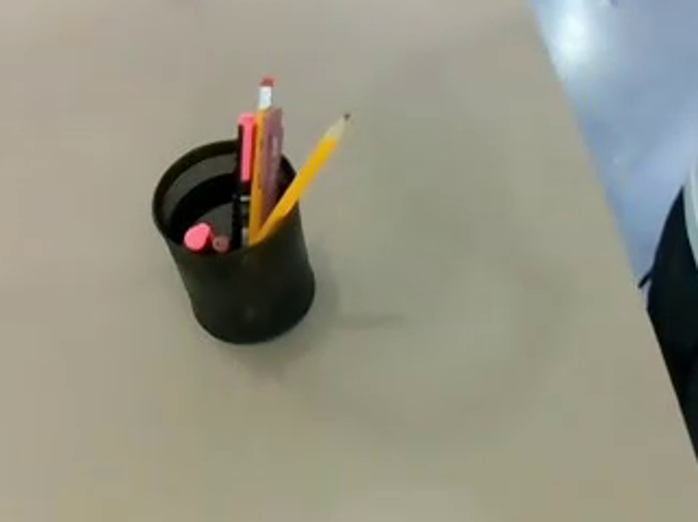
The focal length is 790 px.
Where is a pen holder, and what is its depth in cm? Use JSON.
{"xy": [254, 291], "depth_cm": 44.5}
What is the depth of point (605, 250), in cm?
52.4
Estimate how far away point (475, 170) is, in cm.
55.7
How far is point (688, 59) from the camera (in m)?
1.995
